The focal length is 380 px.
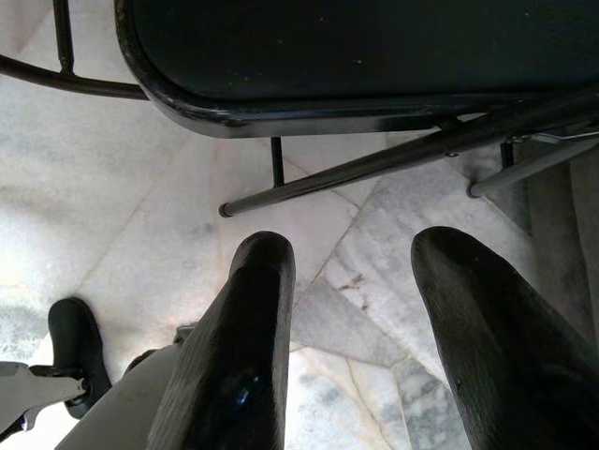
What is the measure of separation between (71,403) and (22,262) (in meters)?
0.245

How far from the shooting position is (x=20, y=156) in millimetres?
625

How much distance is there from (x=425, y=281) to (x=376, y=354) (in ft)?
2.017

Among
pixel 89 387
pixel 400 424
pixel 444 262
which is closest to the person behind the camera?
pixel 444 262

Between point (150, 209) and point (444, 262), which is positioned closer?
point (444, 262)

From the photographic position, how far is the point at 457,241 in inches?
3.46

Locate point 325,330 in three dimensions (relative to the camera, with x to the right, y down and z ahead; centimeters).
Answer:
(4.3, 19.1, 66.1)

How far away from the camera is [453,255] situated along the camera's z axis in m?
0.083

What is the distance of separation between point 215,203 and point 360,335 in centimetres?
34.1

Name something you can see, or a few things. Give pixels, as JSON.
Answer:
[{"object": "black chair", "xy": [309, 56]}]

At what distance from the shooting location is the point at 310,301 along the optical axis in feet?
2.170

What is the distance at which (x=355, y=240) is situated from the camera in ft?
2.201

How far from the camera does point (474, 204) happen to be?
69.2 centimetres

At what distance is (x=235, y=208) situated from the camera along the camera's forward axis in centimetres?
60.7

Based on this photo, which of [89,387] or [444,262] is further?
[89,387]

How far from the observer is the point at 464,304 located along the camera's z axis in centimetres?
7.4

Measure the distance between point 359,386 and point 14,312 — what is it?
0.599m

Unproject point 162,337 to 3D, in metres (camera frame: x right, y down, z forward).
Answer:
(-0.234, 0.197, 0.637)
